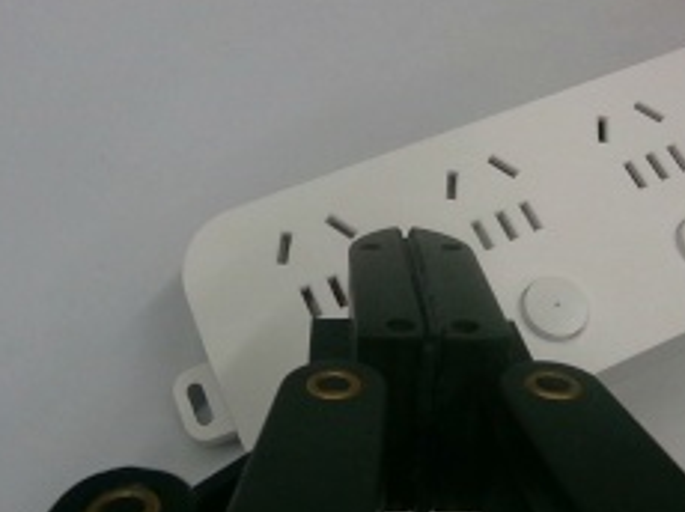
Q: distance between the power strip at pixel <656, 194> and the button at pixel <555, 305>? -> Roughly 4.0 cm.
Give me the range from the camera to the button at pixel <555, 305>. -> Somewhere near 14.2 cm.
gripper aperture needed for the button at pixel <555, 305>? -> I'd put it at 1.5 cm.
Depth reading at the power strip? -> Looks like 15.4 cm.
